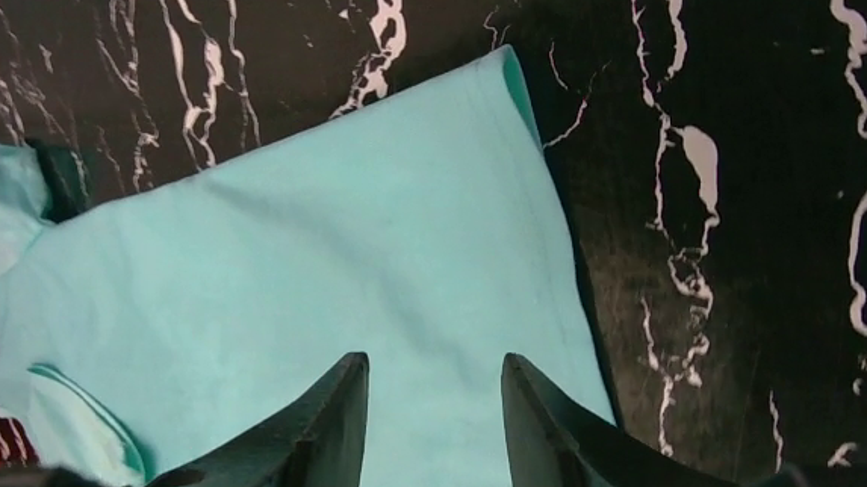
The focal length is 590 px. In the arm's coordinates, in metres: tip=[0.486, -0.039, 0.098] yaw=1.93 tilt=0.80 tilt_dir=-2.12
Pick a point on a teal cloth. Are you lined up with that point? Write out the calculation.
Teal cloth: pixel (395, 233)
Where the gripper would land if it went straight down: (556, 288)
Error right in the picture ≈ -0.072 m
Error up in the picture ≈ 0.014 m
Picture right, in the arm's axes = (cos(yaw), sin(yaw)) = (cos(1.93), sin(1.93)) = (-0.352, 0.936)
Picture up, in the arm's axes = (-sin(yaw), cos(yaw)) = (-0.936, -0.352)
Move = error right × picture right + error up × picture up = -0.072 × (-0.352, 0.936) + 0.014 × (-0.936, -0.352) = (0.012, -0.072) m
New position = tip + move = (0.486, -0.039) + (0.012, -0.072) = (0.498, -0.111) m
Length of the move = √(0.012² + (-0.072)²) = 0.073 m
Lined up (within 0.02 m)? 0.073 ≥ 0.02, so no
